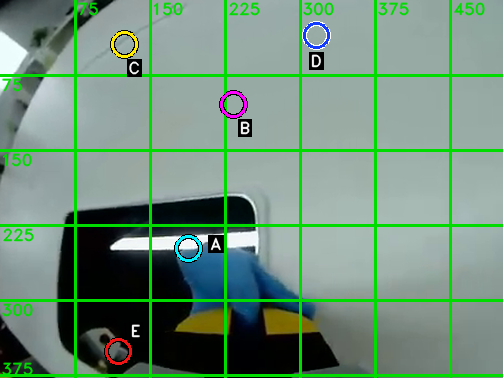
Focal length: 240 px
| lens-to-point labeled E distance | 140 millimetres |
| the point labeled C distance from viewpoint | 338 millimetres |
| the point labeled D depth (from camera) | 196 millimetres |
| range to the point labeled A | 153 millimetres |
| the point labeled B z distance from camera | 192 millimetres |
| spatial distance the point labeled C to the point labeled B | 333 millimetres |
